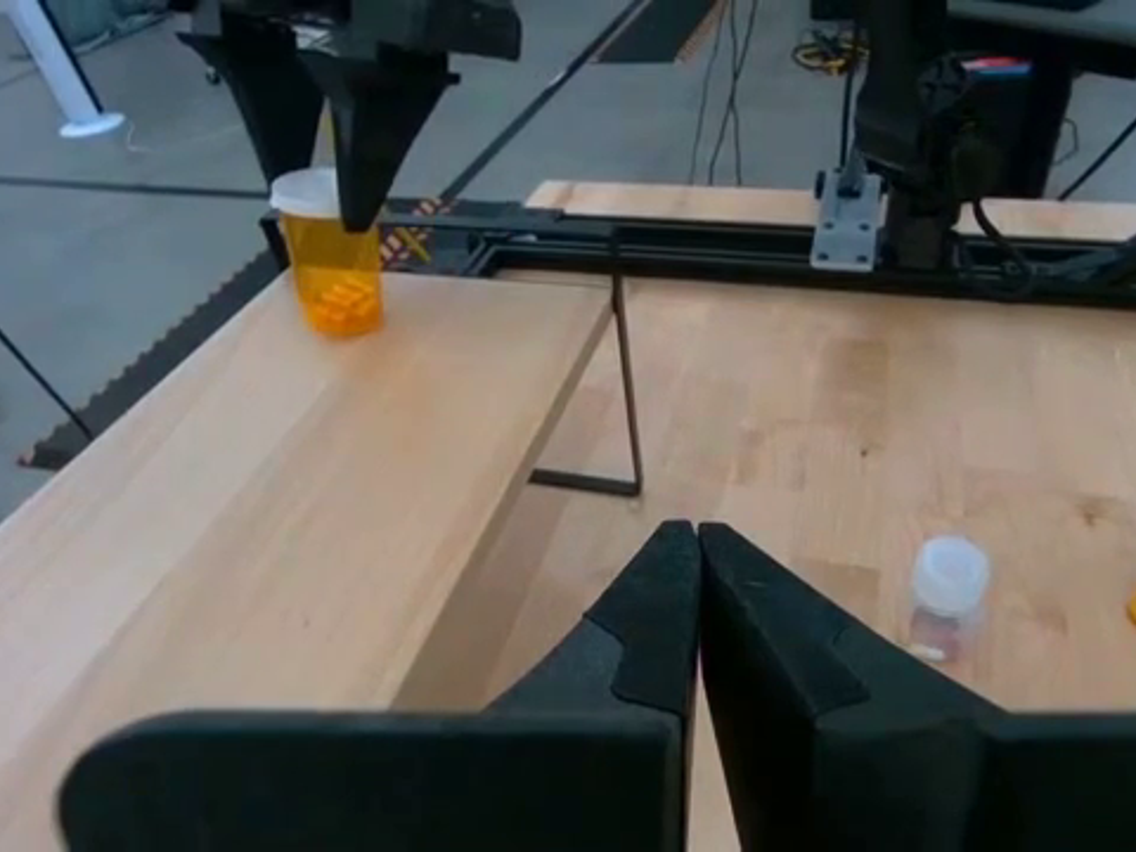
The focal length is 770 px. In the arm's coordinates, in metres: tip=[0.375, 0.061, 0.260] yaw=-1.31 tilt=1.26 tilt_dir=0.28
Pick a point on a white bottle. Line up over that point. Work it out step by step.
White bottle: pixel (947, 583)
Going straight down, the gripper lands: below the image
Gap right in the image ≈ 0.121 m
Gap up in the image ≈ 0.158 m
Image right, in the arm's axes = (cos(yaw), sin(yaw)) = (cos(-1.31), sin(-1.31)) = (0.258, -0.966)
Image up, in the arm's axes = (-sin(yaw), cos(yaw)) = (0.966, 0.258)
Move = gap right × image right + gap up × image up = 0.121 × (0.258, -0.966) + 0.158 × (0.966, 0.258) = (0.184, -0.076) m
Goal = tip + move = (0.375, 0.061) + (0.184, -0.076) = (0.559, -0.015) m
Distance to move = √(0.184² + (-0.076)²) = 0.199 m
Lined up to begin with (within 0.02 m)? 0.199 ≥ 0.02, so no
